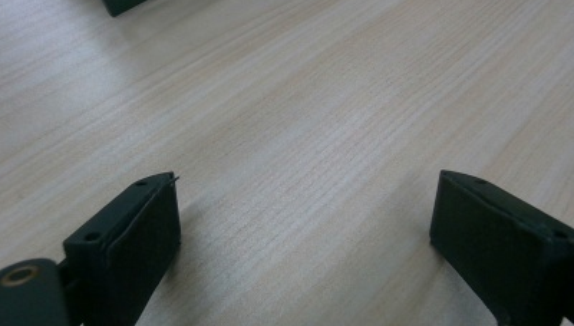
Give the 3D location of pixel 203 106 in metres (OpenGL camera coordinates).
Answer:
(-0.035, 0.023, -0.129)

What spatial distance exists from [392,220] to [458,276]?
2.6cm

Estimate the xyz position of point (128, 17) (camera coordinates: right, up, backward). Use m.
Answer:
(-0.080, 0.073, -0.155)

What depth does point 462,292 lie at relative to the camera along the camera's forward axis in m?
0.097

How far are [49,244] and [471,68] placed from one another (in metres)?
0.183

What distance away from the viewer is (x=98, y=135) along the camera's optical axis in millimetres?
121

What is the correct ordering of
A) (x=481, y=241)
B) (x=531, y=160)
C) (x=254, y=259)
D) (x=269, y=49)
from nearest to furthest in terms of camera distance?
(x=481, y=241), (x=254, y=259), (x=531, y=160), (x=269, y=49)

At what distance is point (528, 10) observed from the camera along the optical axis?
0.166 metres

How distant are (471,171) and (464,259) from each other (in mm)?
54

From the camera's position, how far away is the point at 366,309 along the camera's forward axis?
9.4 cm

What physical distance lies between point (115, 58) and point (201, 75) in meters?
0.042

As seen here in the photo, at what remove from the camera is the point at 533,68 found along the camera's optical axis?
145 mm

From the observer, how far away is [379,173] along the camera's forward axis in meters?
0.117

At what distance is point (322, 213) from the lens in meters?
0.108

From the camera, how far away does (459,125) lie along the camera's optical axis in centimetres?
12.8

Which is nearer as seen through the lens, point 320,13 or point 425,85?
point 425,85

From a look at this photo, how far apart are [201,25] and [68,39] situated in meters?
0.063

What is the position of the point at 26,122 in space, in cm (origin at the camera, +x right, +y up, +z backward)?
(-10.5, 1.6, -12.3)

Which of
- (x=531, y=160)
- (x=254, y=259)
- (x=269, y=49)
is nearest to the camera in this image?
(x=254, y=259)

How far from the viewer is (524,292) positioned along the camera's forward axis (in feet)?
0.196

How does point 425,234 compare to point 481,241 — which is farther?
point 425,234

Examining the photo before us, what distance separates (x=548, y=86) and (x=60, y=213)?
204 mm
